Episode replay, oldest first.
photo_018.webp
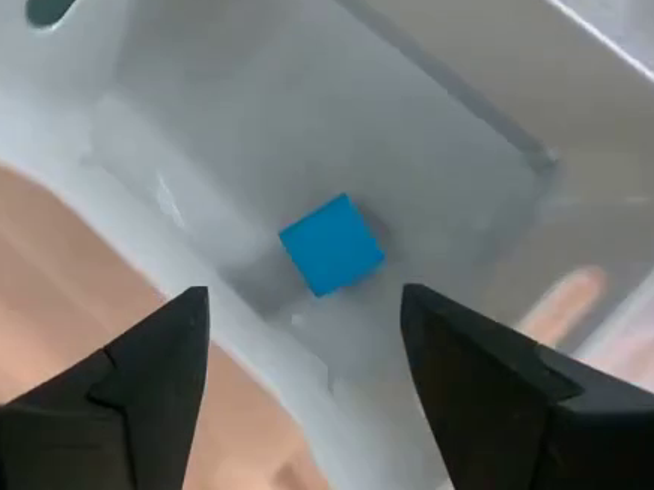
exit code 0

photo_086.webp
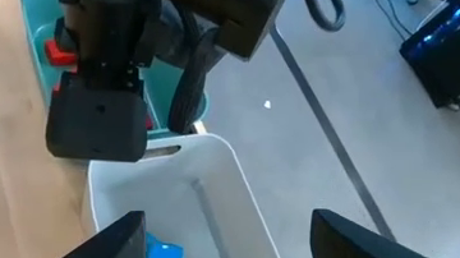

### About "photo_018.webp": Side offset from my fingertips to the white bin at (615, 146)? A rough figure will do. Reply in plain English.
The side-to-side move that centers the gripper on the white bin at (615, 146) is 10 centimeters to the right.

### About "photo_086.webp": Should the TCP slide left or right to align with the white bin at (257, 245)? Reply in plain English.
Relative to the gripper, the white bin at (257, 245) is on the right.

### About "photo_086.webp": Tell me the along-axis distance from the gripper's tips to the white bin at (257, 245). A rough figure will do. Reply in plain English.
Looking down the gripper's axis, the fingertips are behind the white bin at (257, 245) by 22 centimeters.

